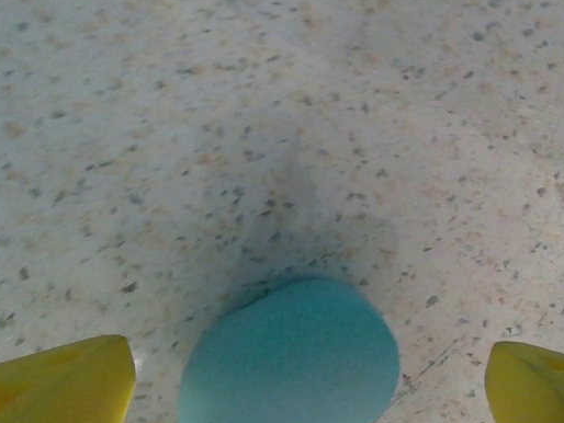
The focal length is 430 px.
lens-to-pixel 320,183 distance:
4.9 inches
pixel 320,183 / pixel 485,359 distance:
3.2 inches
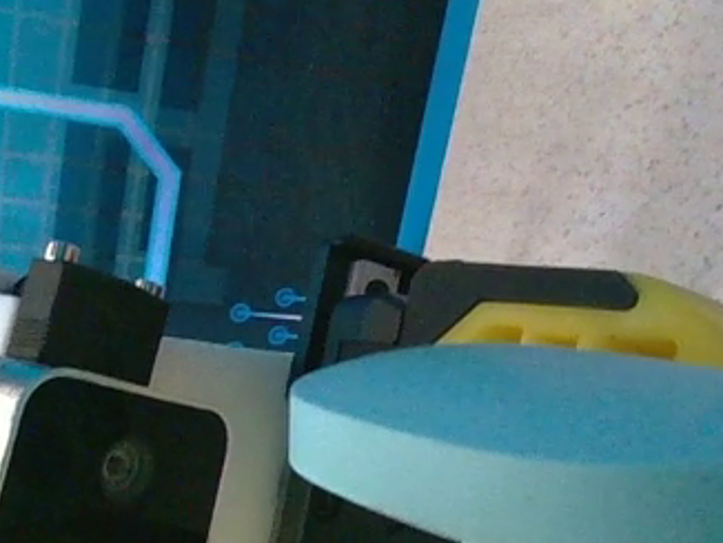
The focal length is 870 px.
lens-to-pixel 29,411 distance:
4.4 inches
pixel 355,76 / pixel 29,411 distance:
26.6 inches
